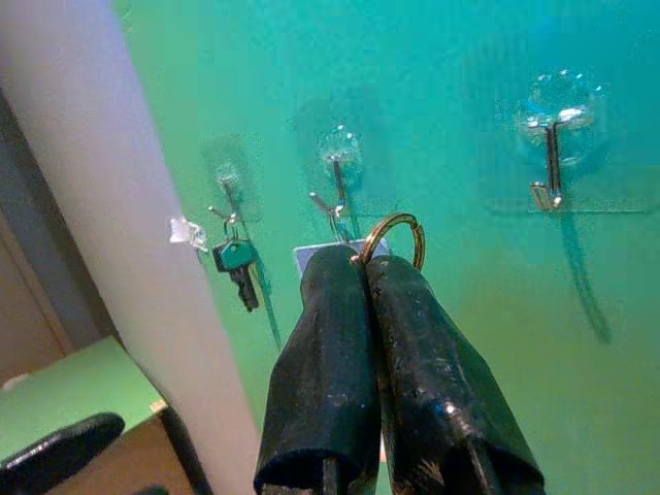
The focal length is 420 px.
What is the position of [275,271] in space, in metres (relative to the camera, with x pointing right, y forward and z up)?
(-0.037, 0.275, -0.021)

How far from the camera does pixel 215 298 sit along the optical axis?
0.38 m

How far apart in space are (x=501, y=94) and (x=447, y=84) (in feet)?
0.06

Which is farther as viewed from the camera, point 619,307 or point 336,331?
point 619,307

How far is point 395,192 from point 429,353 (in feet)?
0.40

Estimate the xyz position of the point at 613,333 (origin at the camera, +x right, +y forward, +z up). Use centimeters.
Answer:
(9.3, 13.5, -3.1)

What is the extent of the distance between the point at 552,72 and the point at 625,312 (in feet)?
0.26

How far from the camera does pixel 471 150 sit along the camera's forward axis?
0.15 metres

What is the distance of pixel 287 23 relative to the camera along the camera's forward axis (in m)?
0.18

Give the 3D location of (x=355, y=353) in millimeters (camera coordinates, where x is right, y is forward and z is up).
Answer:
(4, 62, -17)

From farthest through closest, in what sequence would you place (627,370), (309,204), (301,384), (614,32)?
(309,204), (627,370), (614,32), (301,384)

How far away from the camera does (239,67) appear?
0.713ft

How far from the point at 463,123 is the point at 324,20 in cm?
7.2

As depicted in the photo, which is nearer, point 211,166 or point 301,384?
point 301,384

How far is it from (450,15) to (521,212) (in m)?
0.07

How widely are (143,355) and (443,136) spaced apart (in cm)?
78.1

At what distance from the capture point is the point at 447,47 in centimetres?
13.9

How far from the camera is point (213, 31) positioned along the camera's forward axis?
221 millimetres

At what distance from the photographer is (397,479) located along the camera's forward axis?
6.2 centimetres

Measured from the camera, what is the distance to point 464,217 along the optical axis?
6.22 inches

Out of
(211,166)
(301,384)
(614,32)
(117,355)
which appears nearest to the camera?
(301,384)

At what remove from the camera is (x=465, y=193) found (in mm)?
154

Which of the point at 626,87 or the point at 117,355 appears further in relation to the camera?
the point at 117,355
